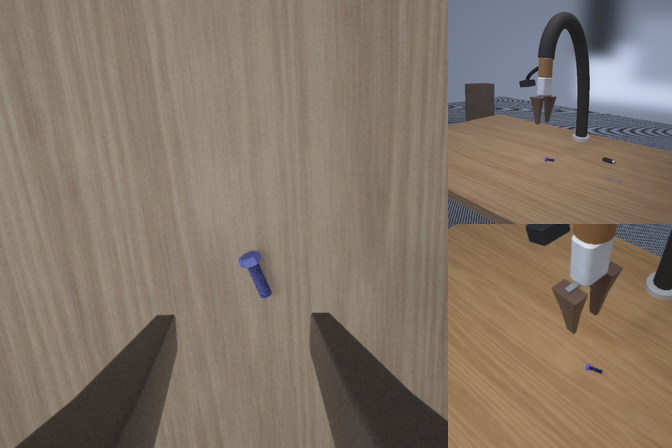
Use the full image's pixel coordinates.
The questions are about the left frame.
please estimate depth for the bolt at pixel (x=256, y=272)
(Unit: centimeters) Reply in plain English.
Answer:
Close to 27.9 centimeters.
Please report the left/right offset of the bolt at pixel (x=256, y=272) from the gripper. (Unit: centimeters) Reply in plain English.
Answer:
Around 1.0 centimeters right.
